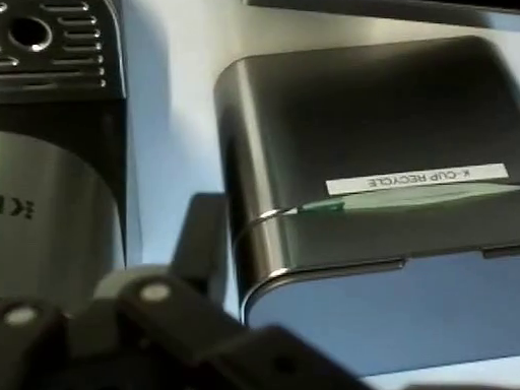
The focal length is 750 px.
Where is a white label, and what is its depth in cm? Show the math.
Location: (476, 173)
Edges: (327, 187), (506, 170)
Size in pixels = √((506 − 327)² + (187 − 170)²) = 180 px
Real size ≈ 12.1 cm
Depth = focal length × real size / size in pixels = 750 × 12.1 / 180 = 50.4 cm
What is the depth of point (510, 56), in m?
0.62
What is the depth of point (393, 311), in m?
0.46
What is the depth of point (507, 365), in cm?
99.0
